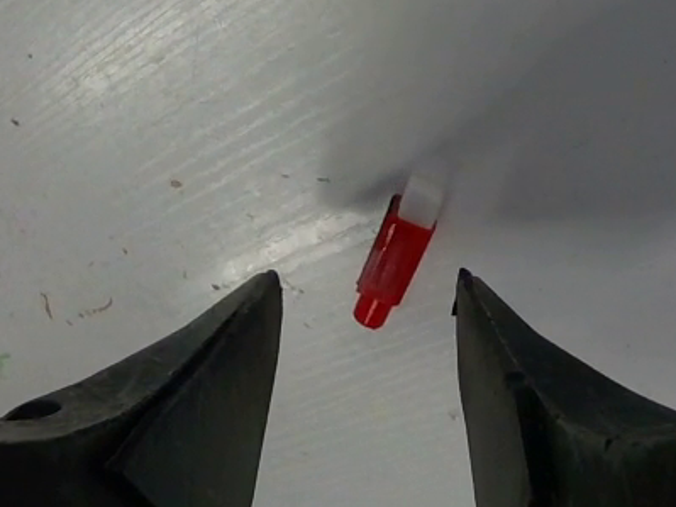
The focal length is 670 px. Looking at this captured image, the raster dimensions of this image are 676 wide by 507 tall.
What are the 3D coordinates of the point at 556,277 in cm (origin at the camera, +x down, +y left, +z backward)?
(0.6, -5.6, -16.6)

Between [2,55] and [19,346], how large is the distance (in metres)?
0.093

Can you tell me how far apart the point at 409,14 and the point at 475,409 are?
85 mm

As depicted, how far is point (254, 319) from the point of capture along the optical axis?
0.125 meters

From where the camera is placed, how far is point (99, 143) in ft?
0.577

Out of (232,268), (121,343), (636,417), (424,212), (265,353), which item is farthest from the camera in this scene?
(121,343)

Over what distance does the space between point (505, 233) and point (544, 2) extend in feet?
0.183

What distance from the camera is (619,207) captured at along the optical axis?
154 mm

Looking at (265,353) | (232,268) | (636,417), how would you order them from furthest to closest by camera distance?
1. (232,268)
2. (265,353)
3. (636,417)

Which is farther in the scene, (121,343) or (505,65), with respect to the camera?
(121,343)

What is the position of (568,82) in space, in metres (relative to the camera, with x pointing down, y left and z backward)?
(-0.038, -0.051, -0.143)

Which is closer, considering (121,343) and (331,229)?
(331,229)

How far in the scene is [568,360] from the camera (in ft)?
0.316

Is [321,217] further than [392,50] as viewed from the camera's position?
Yes

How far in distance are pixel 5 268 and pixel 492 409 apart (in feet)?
0.528

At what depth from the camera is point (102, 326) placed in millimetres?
206

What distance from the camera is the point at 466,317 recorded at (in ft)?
0.421

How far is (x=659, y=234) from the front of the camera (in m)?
0.155

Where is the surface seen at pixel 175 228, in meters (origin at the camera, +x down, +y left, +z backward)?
(-0.007, 0.043, -0.183)

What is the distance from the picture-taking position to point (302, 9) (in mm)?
148

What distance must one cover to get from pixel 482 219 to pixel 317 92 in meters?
0.051

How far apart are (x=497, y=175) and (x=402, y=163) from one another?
0.075ft

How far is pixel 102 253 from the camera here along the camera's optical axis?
7.58 inches
